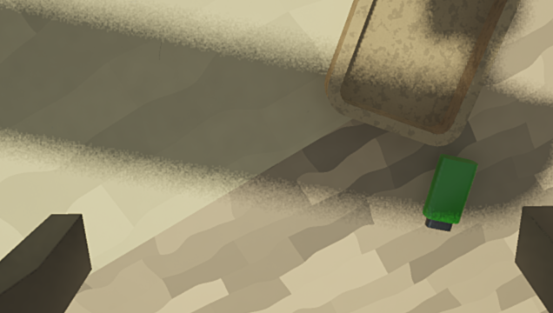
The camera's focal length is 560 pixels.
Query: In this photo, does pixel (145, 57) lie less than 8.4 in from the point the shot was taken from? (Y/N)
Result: N.
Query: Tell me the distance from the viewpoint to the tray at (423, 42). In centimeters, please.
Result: 30 cm.
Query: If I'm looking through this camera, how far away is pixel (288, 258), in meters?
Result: 0.34 m from the camera.
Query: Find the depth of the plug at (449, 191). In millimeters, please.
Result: It's 316 mm away.
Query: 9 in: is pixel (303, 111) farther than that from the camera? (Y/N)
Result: Y.
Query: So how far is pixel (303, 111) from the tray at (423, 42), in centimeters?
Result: About 7 cm.
